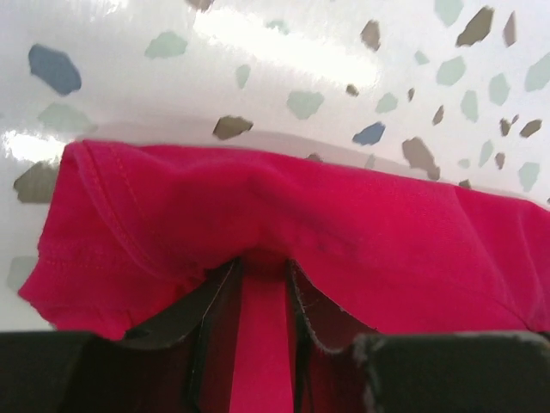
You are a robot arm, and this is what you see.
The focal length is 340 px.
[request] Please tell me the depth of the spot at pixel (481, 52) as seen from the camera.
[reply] 15.1 cm
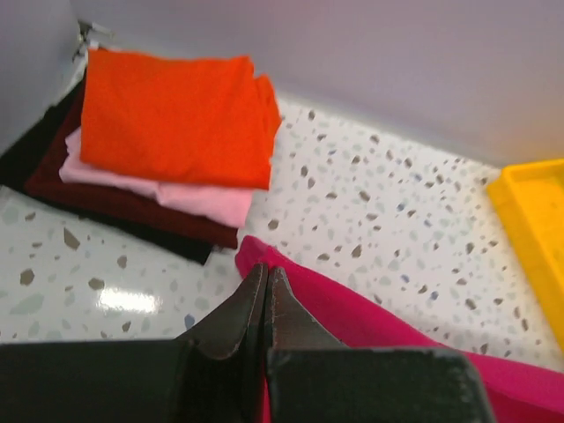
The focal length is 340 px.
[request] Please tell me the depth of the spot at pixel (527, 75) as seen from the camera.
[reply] 54.6 cm
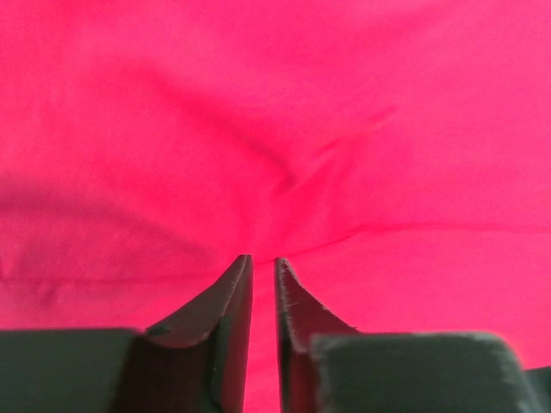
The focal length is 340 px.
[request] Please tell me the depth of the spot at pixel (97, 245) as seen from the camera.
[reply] 19.3 cm
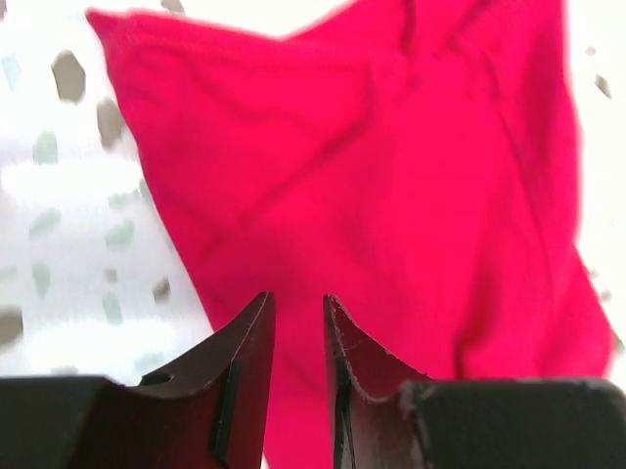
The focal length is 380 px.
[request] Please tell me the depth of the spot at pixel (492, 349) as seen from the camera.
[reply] 22.5 cm
